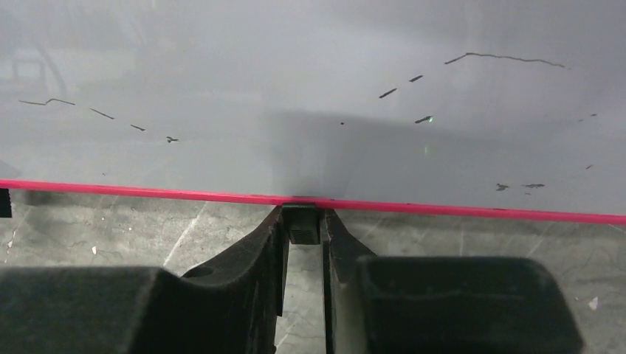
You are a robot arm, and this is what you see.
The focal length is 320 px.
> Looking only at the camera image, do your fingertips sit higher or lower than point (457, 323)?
The fingertips are higher in the camera image.
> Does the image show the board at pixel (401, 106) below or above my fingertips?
In the image, the board at pixel (401, 106) is above the fingertips.
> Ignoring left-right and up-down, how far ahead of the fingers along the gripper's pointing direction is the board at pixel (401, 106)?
About 1.5 in along the axis.
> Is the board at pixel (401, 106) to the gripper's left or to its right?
Should be right.
